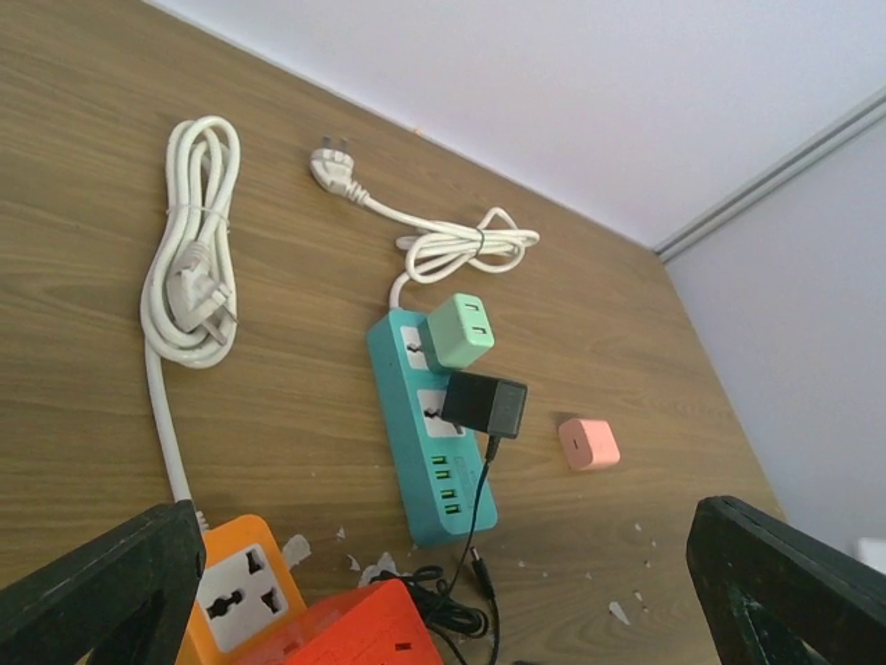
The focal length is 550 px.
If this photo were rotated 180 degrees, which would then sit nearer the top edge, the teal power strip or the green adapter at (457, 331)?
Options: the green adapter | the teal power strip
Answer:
the teal power strip
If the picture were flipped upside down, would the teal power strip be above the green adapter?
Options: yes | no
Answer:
yes
